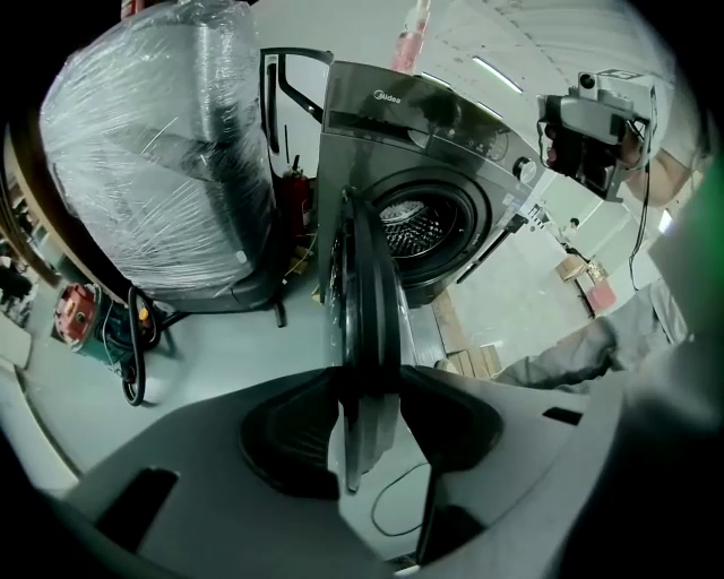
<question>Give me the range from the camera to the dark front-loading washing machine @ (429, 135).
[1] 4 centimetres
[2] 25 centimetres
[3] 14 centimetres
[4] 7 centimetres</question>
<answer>2</answer>
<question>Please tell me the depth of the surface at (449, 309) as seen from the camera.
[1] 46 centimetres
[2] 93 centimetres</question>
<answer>2</answer>
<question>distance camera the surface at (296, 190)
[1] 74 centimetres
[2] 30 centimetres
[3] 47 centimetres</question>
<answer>1</answer>
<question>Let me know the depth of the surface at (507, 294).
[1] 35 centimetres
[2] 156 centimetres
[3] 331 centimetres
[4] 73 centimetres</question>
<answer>2</answer>
